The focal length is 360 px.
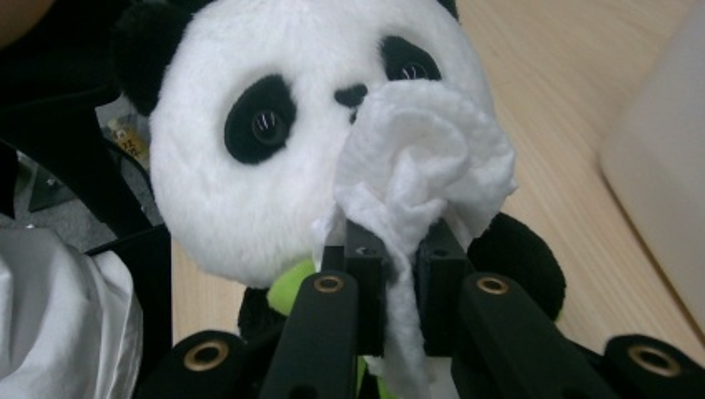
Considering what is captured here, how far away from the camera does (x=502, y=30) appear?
1.273 ft

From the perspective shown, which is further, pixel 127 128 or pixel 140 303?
pixel 127 128

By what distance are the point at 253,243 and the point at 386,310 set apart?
0.054 m

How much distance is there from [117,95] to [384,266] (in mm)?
409

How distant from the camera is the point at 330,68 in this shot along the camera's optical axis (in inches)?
4.68

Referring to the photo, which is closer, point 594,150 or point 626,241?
point 626,241

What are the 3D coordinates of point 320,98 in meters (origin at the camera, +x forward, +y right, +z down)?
(0.119, -0.010, -0.034)

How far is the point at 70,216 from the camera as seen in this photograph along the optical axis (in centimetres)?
119.8

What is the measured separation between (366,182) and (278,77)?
0.177 feet

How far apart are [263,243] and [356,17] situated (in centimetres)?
8.0

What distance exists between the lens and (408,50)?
4.90 inches

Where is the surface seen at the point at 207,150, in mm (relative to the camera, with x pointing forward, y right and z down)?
(120, -48, -17)

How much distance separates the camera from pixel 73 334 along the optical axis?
0.977 feet

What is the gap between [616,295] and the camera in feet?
0.766

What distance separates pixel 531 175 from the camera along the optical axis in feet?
0.948

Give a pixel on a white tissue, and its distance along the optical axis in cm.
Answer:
[421, 167], 8.7 cm

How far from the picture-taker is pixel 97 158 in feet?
1.546

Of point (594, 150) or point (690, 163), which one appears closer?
point (690, 163)
